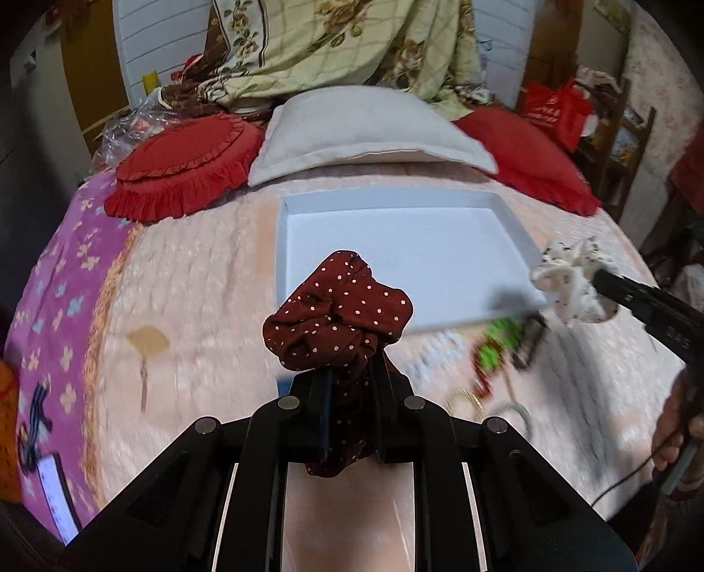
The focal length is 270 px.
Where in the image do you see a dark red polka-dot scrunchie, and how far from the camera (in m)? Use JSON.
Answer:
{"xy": [339, 308], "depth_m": 0.103}

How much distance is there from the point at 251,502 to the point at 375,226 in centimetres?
34.4

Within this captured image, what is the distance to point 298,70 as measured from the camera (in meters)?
0.642

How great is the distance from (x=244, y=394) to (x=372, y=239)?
9.30 inches

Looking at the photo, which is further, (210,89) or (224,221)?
(210,89)

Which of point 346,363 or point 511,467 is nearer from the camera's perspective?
point 511,467

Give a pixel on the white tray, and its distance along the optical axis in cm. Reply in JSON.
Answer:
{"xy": [396, 198], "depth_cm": 37.1}

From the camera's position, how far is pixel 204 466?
0.048m

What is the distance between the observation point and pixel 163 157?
351 millimetres

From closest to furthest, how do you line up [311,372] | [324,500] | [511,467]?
1. [511,467]
2. [311,372]
3. [324,500]

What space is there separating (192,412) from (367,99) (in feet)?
1.737

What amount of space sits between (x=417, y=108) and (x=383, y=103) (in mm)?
65

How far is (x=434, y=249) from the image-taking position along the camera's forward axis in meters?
0.335

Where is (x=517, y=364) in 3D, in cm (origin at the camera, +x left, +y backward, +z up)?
(-18.3, -24.4, -8.2)

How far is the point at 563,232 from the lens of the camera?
0.384 meters

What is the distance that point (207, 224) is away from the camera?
1.168 feet

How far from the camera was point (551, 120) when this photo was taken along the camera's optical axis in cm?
75.2

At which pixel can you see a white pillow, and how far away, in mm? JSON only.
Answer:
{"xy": [365, 127], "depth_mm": 379}

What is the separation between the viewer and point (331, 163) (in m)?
0.414

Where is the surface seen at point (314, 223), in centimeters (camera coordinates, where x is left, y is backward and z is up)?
(4.6, -35.7, 8.8)
